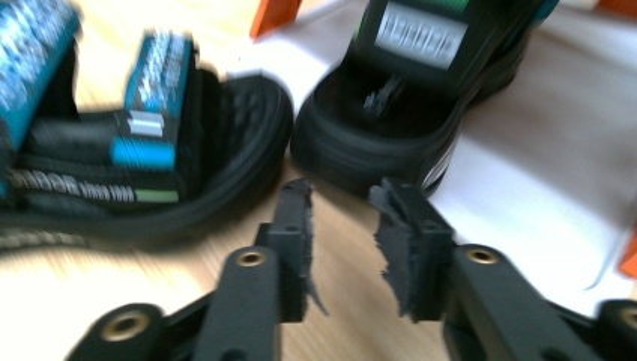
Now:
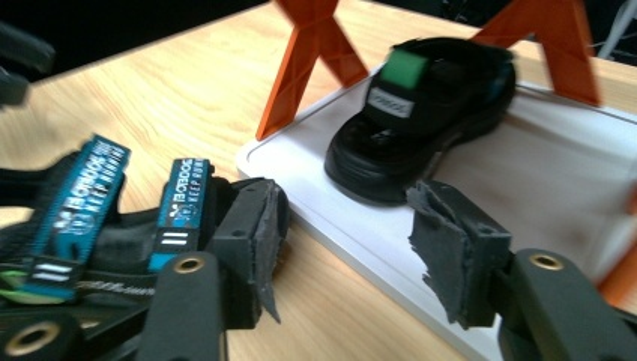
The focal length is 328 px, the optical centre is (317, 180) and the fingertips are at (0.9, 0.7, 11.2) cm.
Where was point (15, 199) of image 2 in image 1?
out of view
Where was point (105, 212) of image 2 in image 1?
[46, 86]
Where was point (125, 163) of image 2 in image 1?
[75, 29]
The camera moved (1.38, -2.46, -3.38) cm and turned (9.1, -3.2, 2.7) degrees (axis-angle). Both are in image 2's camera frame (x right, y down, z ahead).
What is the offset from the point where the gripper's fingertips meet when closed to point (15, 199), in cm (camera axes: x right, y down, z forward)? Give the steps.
Same point in image 1: out of view, so can't triangulate
Depth by eye ≈ 14.9 cm
Right of the camera ≈ -13.9 cm
Down from the camera ≈ 0.9 cm
From the fingertips = (right, down, depth) - fingertips = (-13.9, 0.9, 14.9) - (0.9, 0.7, 11.2) = (-14.8, 0.2, 3.7) cm
Would closing now pinch that exact spot? no
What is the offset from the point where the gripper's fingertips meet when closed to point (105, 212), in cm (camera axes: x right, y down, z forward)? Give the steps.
Same point in image 1: (46, 86)
Lens distortion: small
With the camera's turn undone = (46, 86) rotated by (-9.1, 3.2, -2.7) degrees = (80, 154)
Shift in y = 154 - 212 = -58 px
Pixels from centre = 154 - 180 = -26 px
Depth = (focal length × move down - pixels from centre × move ahead) / shift = (328 × (-2.46) - (-26) × (-3.38)) / (-58) = (-806.88 - 87.88) / (-58) = -894.76 / (-58) = 15.4 cm
Right of the camera = (x - centre x) × depth / focal length = (105 - 317) × 15.4 / 328 = -10.0 cm
Down from the camera = (y - centre y) × depth / focal length = (212 - 180) × 15.4 / 328 = 1.5 cm
From the fingertips = (right, down, depth) - fingertips = (-10.0, 1.5, 15.4) - (0.9, 0.7, 11.2) = (-10.9, 0.8, 4.2) cm
Would closing now pinch that exact spot? no
